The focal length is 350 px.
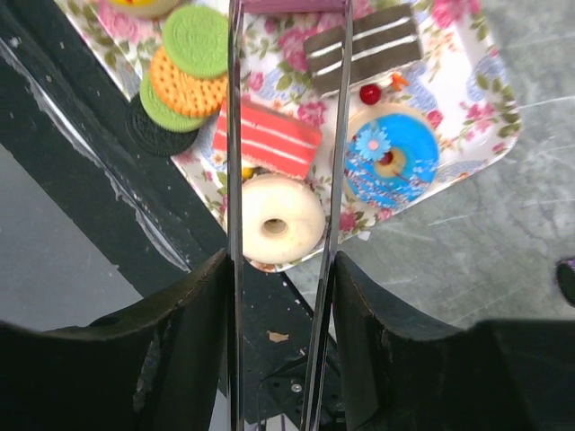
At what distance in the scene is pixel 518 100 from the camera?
0.239 metres

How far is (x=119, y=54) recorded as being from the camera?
0.232m

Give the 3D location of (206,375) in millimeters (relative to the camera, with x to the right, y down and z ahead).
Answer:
(-24, 44, 94)

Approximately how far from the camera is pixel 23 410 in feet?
0.123

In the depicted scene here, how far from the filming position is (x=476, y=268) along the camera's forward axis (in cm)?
28.9

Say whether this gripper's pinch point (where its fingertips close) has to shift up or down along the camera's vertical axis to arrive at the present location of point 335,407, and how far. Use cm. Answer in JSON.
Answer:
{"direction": "down", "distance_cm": 4.1}

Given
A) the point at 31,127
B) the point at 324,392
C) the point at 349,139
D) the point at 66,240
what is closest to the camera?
the point at 349,139

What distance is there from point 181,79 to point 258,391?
0.290m

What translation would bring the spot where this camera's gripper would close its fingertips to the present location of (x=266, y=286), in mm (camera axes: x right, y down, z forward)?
(-18, 44, 153)

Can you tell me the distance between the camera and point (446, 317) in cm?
30.8

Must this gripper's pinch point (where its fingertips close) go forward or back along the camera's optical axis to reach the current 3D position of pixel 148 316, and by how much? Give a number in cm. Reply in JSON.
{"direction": "back", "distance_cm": 7.0}

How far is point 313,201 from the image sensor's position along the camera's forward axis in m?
0.237

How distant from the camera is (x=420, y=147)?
0.218 metres

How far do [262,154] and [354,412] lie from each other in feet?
0.583

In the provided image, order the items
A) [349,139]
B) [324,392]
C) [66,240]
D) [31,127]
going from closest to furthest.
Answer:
[349,139]
[31,127]
[66,240]
[324,392]

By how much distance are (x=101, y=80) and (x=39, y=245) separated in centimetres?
15.1

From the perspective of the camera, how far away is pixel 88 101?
0.816ft

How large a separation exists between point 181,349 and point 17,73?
0.266 meters

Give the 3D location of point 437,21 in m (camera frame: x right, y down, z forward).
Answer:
(0.090, -0.121, 0.219)

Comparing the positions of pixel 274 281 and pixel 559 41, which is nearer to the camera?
pixel 559 41

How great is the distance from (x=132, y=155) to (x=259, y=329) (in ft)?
0.597

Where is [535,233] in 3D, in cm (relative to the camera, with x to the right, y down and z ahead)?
(19.0, 1.6, 27.5)

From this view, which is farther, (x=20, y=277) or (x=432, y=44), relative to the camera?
(x=20, y=277)

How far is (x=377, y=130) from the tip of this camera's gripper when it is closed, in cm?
10.8

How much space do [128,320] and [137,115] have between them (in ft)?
0.595

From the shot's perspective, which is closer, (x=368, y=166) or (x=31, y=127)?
(x=368, y=166)

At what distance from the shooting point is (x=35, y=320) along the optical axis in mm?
323
